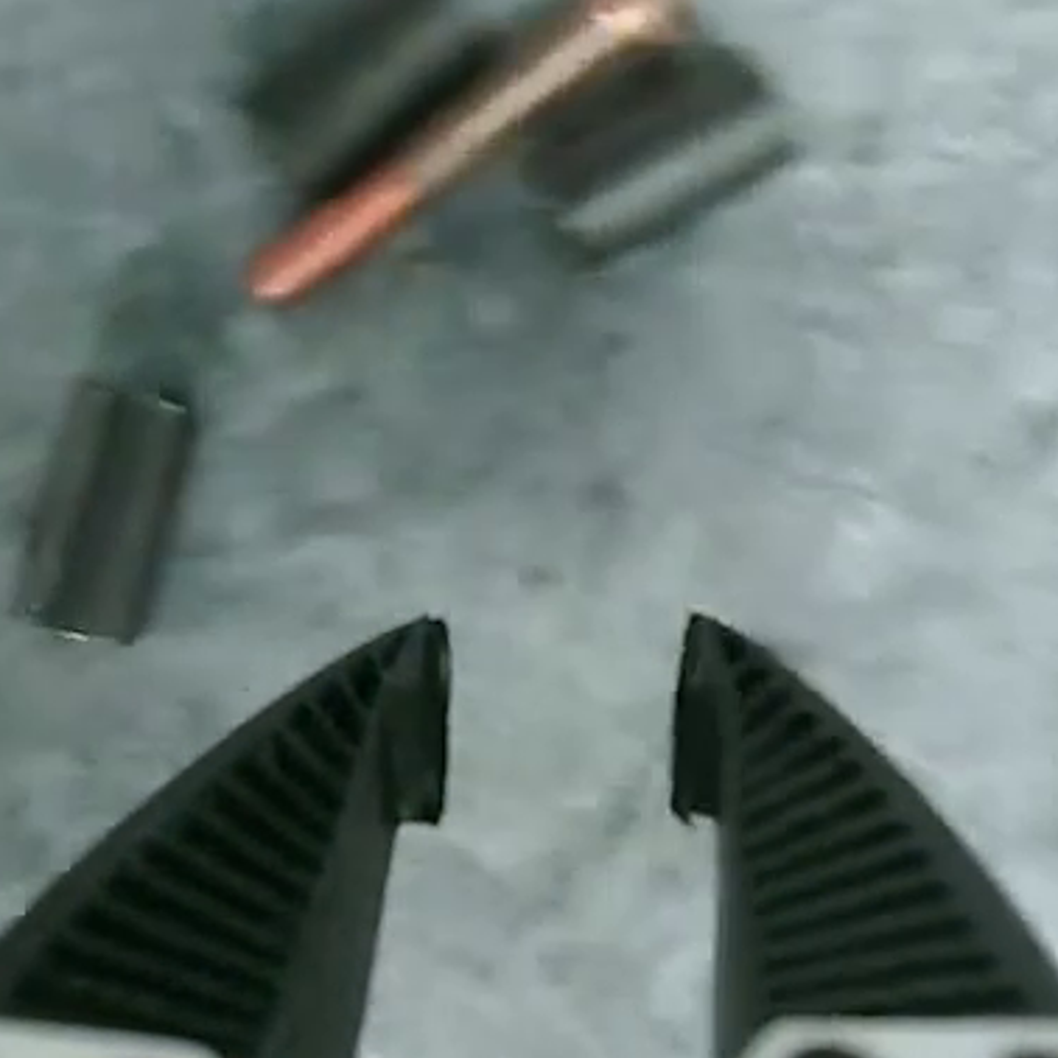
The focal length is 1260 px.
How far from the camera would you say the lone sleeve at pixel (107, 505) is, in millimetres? approximately 173 millimetres
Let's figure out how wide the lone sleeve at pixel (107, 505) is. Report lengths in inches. approximately 0.7 inches
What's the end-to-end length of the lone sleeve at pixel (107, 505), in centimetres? approximately 3.6 centimetres
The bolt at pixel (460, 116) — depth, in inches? approximately 7.0 inches
